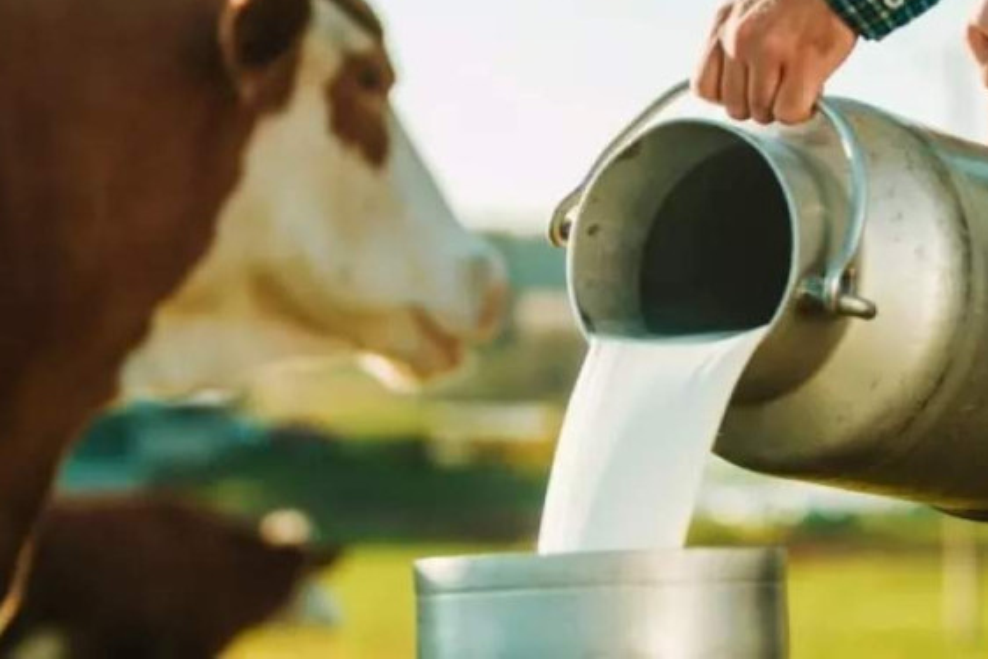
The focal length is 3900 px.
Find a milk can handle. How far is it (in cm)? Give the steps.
Location: (834, 271)
Endpoints: (598, 159), (862, 236)
Size in the image = √((862 - 598)² + (236 - 159)²) = 275 px
Actual size ≈ 17.0 cm
Distance from the camera = focal length × actual size / size in the image = 3900 × 17.0 / 275 = 241.1 cm
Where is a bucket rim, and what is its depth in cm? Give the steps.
Location: (596, 568)
Endpoints: (414, 575), (783, 564)
Size in the image = √((783 - 414)² + (575 - 564)²) = 369 px
Actual size ≈ 20.7 cm
Distance from the camera = focal length × actual size / size in the image = 3900 × 20.7 / 369 = 218.8 cm
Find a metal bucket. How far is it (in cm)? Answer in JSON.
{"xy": [893, 303], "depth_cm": 246.5}
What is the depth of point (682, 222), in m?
2.60
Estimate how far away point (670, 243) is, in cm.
260.1
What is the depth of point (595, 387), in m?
2.49
